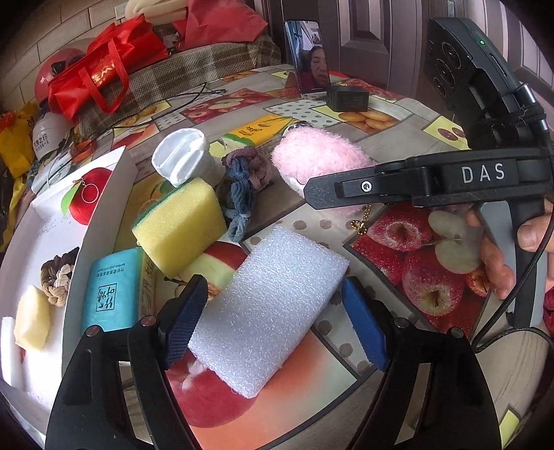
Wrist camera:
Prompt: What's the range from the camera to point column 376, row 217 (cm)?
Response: 15.3

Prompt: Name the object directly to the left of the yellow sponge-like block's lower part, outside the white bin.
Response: A small teal packet or box

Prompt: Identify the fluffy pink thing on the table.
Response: It is a fluffy pink pom-pom-like item with a small gold-coloured chain or clasp beside it.

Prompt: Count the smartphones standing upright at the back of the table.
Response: There is one smartphone standing there.

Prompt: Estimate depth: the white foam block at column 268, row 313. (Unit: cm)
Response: 9.9

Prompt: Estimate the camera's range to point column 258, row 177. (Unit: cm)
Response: 15.2

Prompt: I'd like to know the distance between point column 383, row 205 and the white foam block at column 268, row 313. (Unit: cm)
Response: 12.6

